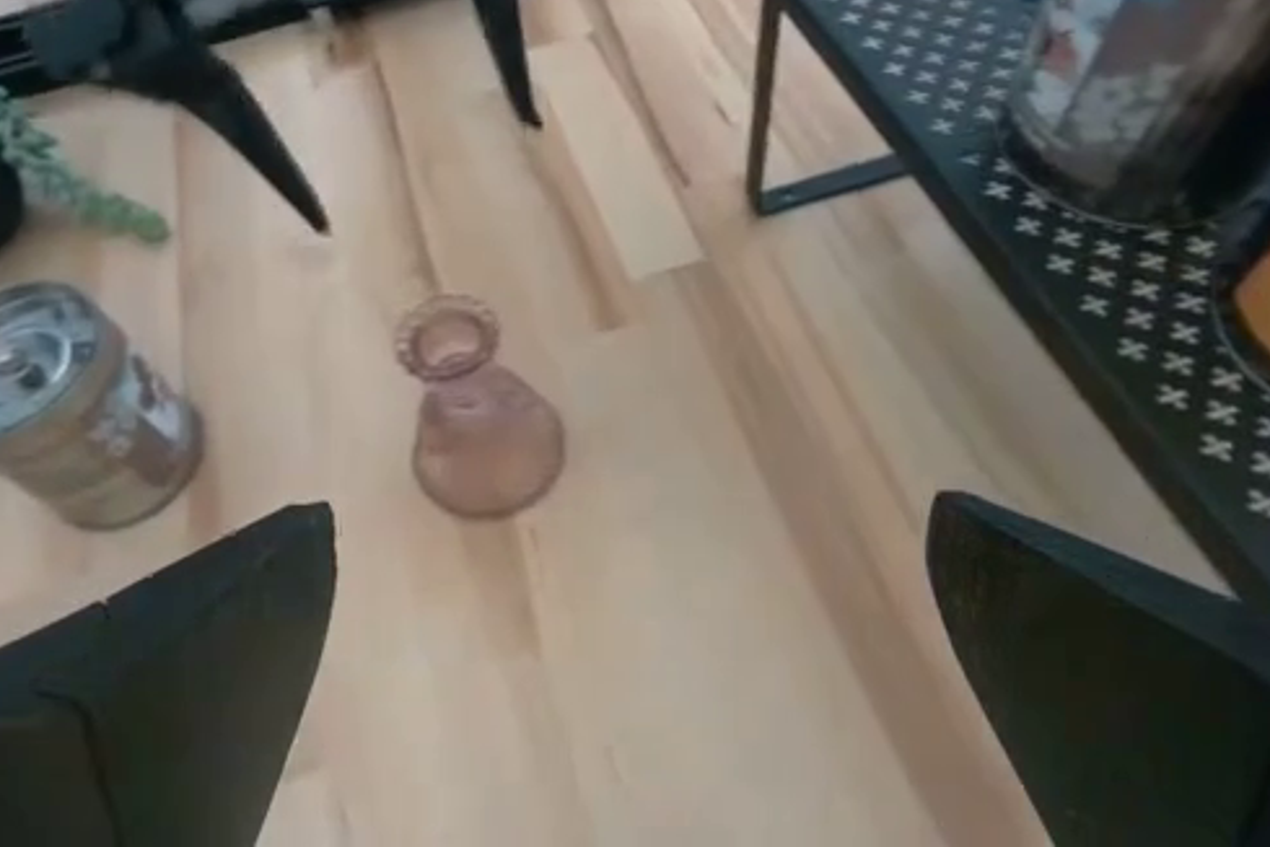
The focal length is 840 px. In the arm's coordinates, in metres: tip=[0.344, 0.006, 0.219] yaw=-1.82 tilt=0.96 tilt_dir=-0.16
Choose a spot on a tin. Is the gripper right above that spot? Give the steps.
Tin: pixel (40, 395)
Going straight down, the gripper lands at: (668, 800)
Gap right in the picture: about -0.230 m
Gap up in the picture: about 0.131 m
Picture right, in the arm's axes = (cos(yaw), sin(yaw)) = (cos(-1.82), sin(-1.82)) = (-0.247, -0.969)
Picture up, in the arm's axes = (-sin(yaw), cos(yaw)) = (0.969, -0.247)
Move = gap right * picture right + gap up * picture up = -0.230 * (-0.247, -0.969) + 0.131 * (0.969, -0.247) = (0.184, 0.191) m
New position = tip + move = (0.344, 0.006) + (0.184, 0.191) = (0.528, 0.197) m
Distance to move = sqrt(0.184^2 + 0.191^2) = 0.265 m
Lined up (within 0.02 m)? 0.265 >= 0.02, so no
